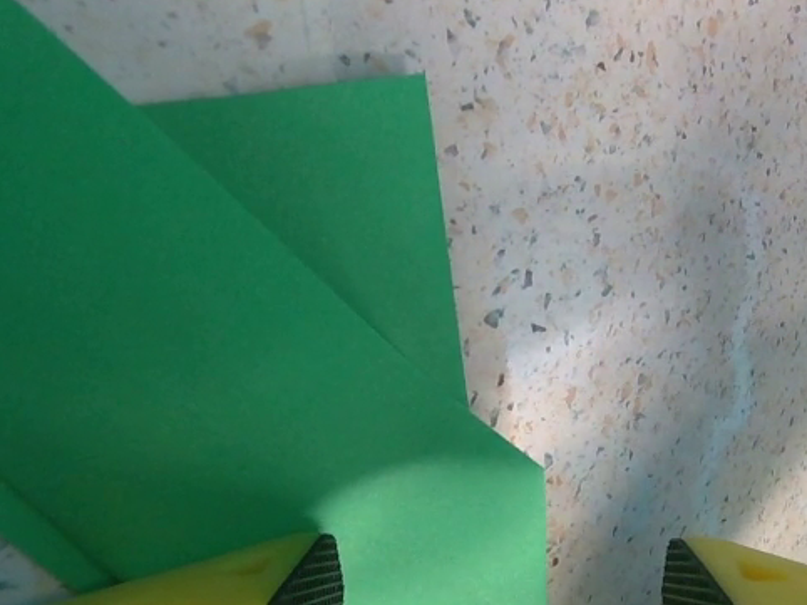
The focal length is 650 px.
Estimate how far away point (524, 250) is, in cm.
11.3
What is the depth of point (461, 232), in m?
0.102
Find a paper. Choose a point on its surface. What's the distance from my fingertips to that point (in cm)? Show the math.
Where the fingertips would meet: at (501, 565), depth: about 9.3 cm
Paper: at (166, 384), depth: about 7.1 cm
Forward = object depth - fingertip depth = 7.1 - 9.3 = -2.2 cm
Right of the fingertips: about -3.7 cm
Down from the fingertips: about -2.8 cm
Total distance = sqrt(forward^2 + right^2 + down^2) = sqrt((-2.2)^2 + (-3.7)^2 + (-2.8)^2) = 5.1 cm
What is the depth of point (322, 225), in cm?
8.2
